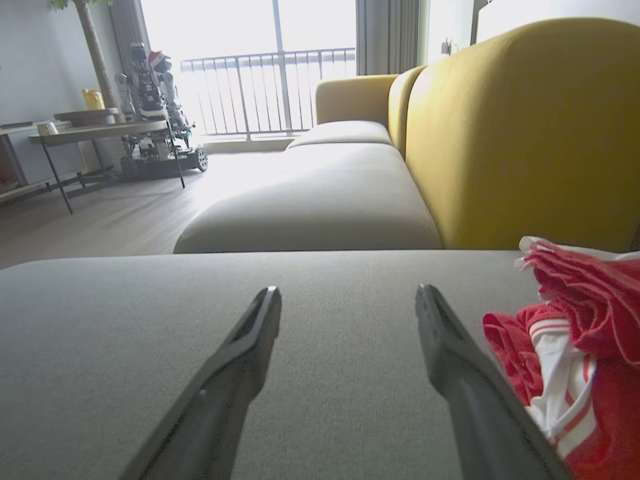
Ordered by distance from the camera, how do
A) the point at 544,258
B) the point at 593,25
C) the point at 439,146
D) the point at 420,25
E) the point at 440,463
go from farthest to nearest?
the point at 420,25
the point at 439,146
the point at 593,25
the point at 544,258
the point at 440,463

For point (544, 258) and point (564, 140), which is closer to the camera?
point (544, 258)

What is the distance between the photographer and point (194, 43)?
9.897 feet

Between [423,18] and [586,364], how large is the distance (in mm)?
2706

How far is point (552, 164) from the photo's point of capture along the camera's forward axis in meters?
0.453

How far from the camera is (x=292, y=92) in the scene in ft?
9.856

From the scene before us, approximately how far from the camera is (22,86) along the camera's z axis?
2204 mm

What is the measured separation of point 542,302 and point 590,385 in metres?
0.122

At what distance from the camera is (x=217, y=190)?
6.849ft

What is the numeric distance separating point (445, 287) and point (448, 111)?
0.418 meters

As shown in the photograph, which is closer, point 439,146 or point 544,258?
point 544,258

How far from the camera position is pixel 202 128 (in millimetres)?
3257

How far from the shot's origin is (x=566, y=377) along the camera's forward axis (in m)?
0.217

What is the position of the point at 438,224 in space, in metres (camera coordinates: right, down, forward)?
(0.237, -0.031, 0.664)

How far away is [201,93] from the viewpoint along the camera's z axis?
3.139 metres

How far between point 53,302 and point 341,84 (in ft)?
7.014

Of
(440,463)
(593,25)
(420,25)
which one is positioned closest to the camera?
(440,463)

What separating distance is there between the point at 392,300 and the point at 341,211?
14.27 inches

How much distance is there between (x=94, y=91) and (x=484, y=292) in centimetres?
288.6

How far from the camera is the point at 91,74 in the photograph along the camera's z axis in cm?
266.3

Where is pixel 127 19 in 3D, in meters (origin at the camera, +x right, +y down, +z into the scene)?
(-1.668, -1.913, 2.969)

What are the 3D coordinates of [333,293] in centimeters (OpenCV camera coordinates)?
(1.5, 5.6, 35.3)
